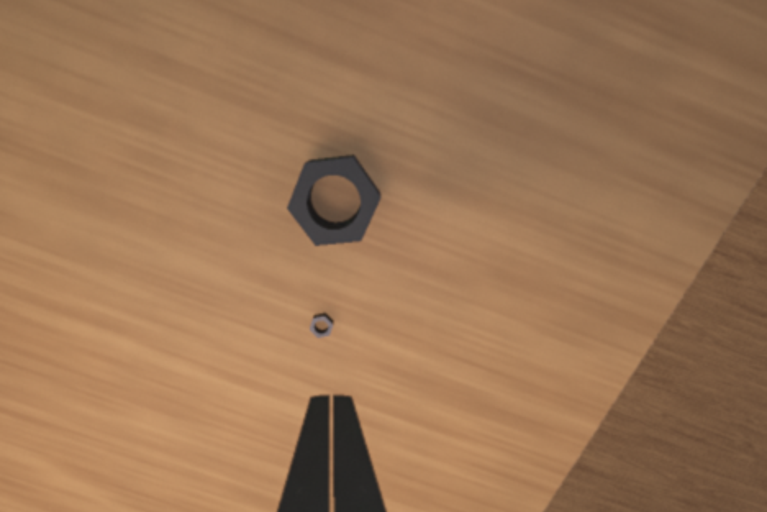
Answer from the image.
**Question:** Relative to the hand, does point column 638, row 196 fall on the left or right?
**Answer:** Going by the photo, right.

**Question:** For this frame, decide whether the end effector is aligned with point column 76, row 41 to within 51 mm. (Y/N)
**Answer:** N

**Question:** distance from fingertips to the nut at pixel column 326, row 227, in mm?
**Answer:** The gap is 105 mm.

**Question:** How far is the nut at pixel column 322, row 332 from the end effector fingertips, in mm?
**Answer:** Approximately 117 mm.

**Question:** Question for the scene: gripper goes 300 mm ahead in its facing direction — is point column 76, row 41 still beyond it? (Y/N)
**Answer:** N

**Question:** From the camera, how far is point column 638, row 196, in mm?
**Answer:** I'd say 210 mm.

